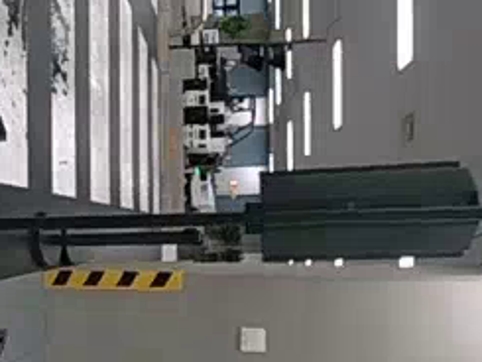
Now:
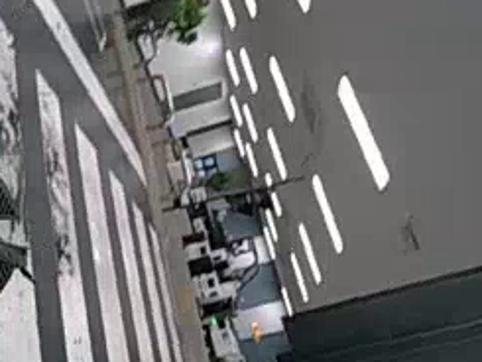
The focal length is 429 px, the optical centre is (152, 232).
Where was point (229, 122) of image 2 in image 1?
out of view
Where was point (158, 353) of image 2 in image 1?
[137, 189]
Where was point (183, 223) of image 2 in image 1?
[188, 65]
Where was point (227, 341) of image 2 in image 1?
[204, 193]
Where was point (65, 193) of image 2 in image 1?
[69, 5]
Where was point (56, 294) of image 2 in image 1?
[48, 111]
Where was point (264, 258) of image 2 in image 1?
[261, 121]
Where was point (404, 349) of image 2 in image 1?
[359, 219]
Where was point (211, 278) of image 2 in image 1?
[203, 129]
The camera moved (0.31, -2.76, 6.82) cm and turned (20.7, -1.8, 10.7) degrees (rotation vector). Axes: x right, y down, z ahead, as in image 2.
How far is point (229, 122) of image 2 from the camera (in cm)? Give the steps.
In image 1: out of view, so can't triangulate
Depth by eye ≈ 935.5 cm
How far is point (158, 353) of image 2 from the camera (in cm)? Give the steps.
In image 1: (137, 189)
Lens distortion: small
Corrected for the turn = (137, 189) rotated by (-20.7, 1.8, -10.7) degrees = (157, 348)
Shift in y = 348 - 353 = -5 px, too small to triangulate
Depth by eye ≈ 480.4 cm
